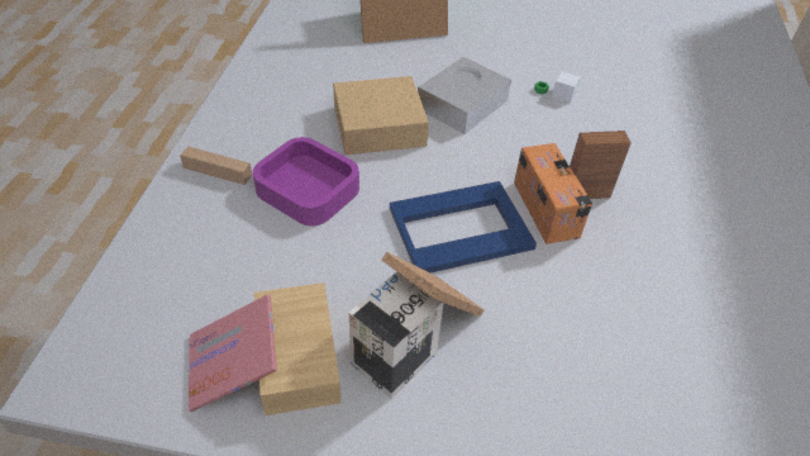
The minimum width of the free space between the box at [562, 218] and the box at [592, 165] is 1 cm.
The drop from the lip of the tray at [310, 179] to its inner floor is 2 cm.
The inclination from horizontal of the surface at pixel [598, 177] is 90 degrees.
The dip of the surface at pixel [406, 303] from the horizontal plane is 0 degrees.
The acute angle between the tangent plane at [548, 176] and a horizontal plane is 1 degree.
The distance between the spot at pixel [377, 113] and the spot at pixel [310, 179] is 11 cm.
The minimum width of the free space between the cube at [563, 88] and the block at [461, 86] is 6 cm.
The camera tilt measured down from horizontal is 47 degrees.
